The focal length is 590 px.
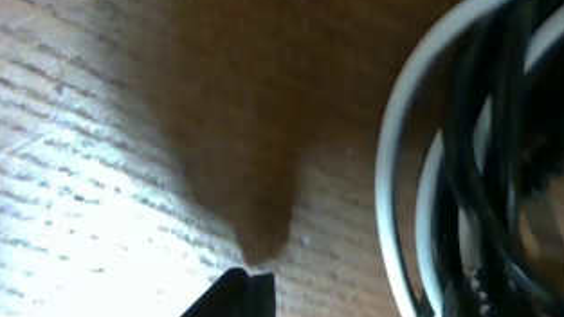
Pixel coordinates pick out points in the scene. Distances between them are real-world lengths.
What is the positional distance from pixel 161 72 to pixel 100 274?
0.126ft

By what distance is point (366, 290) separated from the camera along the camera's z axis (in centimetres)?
11.2

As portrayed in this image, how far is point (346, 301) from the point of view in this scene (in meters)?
0.113

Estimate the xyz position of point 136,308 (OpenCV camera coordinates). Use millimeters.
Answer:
(-25, 26, 112)

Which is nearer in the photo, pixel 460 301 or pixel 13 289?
pixel 460 301

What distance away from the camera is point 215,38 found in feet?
0.299

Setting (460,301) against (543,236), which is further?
(543,236)

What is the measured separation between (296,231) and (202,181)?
0.74 inches

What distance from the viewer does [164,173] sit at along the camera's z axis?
101 mm

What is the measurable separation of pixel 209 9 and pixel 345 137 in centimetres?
3.0

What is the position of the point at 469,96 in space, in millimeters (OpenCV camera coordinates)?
(30, -10, 89)

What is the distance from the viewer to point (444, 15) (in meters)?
0.090

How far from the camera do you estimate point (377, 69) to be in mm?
94

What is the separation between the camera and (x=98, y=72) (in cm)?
9.3

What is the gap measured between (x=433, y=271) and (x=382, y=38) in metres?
0.042

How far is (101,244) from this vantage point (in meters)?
0.106

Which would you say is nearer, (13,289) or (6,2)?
(6,2)

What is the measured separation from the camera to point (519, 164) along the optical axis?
90mm

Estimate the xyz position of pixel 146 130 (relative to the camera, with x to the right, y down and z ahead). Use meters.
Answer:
(-0.021, -0.005, 0.097)

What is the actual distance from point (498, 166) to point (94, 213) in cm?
6.7

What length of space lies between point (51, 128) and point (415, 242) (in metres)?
0.064
